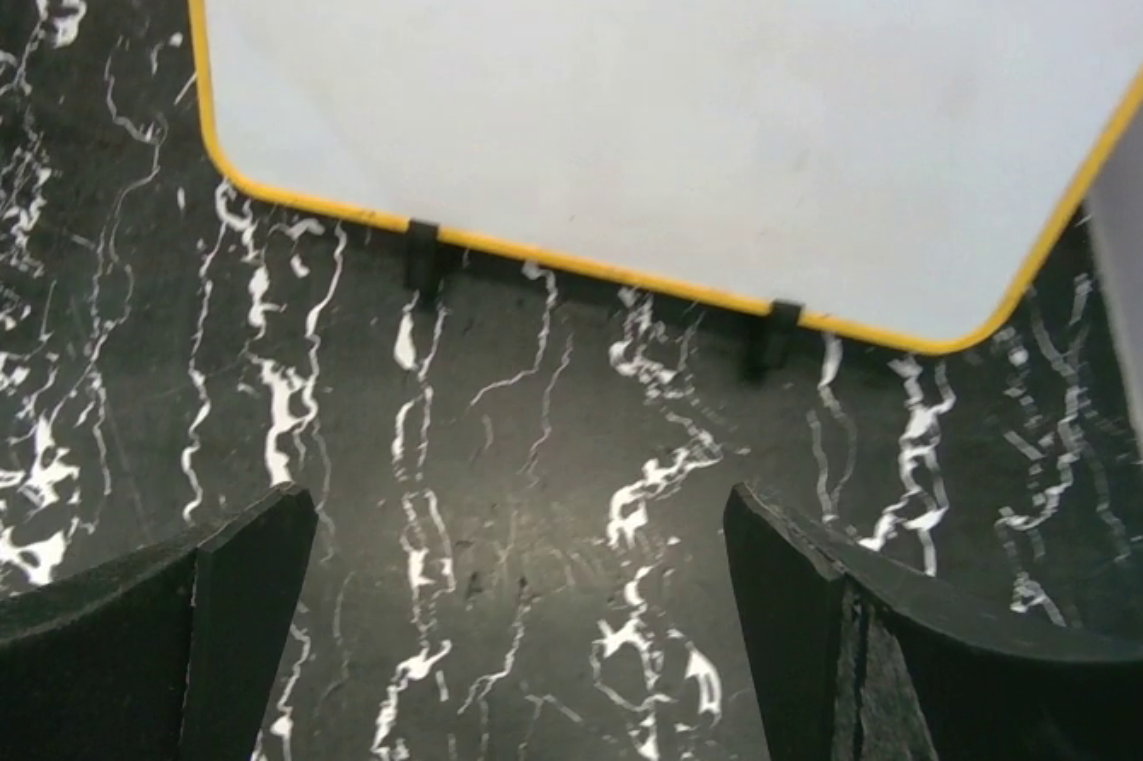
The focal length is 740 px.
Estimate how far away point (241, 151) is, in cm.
31.4
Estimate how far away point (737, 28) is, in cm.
26.0
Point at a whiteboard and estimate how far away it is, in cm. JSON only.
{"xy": [826, 154], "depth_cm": 28.0}
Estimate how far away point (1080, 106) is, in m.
0.257
